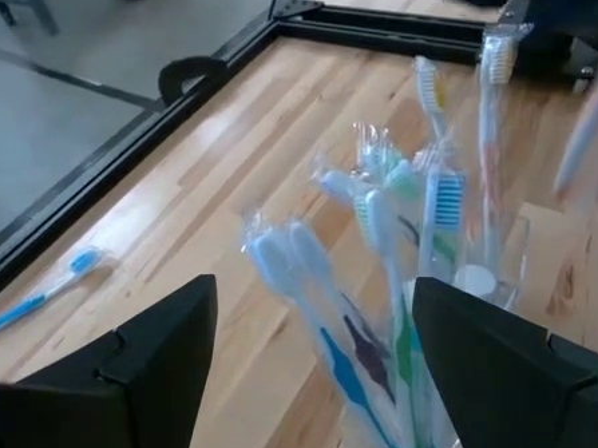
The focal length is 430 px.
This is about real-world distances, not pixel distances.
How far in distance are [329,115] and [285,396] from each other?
1.122 ft

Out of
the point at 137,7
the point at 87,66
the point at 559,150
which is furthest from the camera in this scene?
the point at 137,7

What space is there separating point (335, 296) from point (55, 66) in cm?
308.2

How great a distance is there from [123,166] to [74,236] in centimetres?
10.5

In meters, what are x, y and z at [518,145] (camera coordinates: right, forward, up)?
(0.227, 0.461, 0.082)

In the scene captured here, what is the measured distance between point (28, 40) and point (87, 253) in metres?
3.33

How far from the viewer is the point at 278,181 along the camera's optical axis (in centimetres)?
48.0

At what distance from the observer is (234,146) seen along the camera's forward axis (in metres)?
0.53

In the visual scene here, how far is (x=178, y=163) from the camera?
52.5 centimetres

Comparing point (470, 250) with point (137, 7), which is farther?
point (137, 7)

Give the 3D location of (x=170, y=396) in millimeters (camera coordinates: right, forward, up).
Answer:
(-22, 74, -30)

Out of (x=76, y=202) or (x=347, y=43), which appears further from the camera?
(x=347, y=43)

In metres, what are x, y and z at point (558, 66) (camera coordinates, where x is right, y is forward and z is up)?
(0.298, 0.512, 0.182)

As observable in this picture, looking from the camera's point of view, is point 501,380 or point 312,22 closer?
point 501,380

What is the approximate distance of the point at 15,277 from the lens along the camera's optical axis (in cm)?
43.7

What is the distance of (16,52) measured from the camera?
2864 mm

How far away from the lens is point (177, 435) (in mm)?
78

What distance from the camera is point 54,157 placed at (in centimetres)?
208.5

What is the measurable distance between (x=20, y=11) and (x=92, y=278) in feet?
12.41

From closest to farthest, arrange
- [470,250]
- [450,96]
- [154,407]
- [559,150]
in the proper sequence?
[154,407], [470,250], [559,150], [450,96]

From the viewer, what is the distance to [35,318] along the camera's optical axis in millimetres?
401

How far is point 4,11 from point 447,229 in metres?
4.18

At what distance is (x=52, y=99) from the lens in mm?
2427
